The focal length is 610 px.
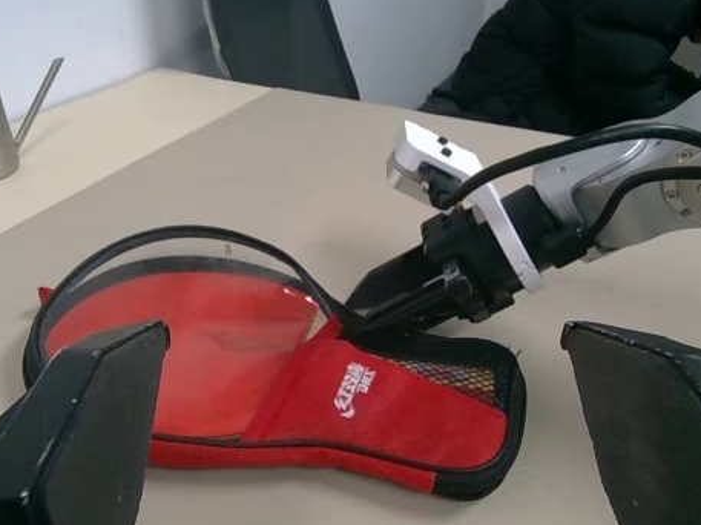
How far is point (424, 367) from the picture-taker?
1.141ft

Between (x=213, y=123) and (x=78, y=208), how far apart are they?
252 millimetres

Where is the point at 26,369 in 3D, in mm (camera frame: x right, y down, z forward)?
(-180, 59, 323)

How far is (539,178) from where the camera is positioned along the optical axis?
0.330m

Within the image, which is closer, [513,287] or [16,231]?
[513,287]

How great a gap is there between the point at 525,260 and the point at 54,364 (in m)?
0.279

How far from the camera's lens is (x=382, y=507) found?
0.288 m

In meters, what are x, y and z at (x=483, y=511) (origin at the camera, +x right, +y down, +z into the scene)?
(0.064, 0.121, 0.290)

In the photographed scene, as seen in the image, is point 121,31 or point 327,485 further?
point 121,31

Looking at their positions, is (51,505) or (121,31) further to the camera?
(121,31)

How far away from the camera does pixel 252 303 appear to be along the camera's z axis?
15.18 inches

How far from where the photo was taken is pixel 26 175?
2.007 feet

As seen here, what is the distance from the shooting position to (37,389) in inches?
2.68

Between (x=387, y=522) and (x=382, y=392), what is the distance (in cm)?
6.7

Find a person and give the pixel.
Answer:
[594,25]

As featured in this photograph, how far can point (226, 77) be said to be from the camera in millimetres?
984

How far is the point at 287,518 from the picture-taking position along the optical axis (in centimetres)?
27.9

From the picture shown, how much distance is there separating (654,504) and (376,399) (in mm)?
243
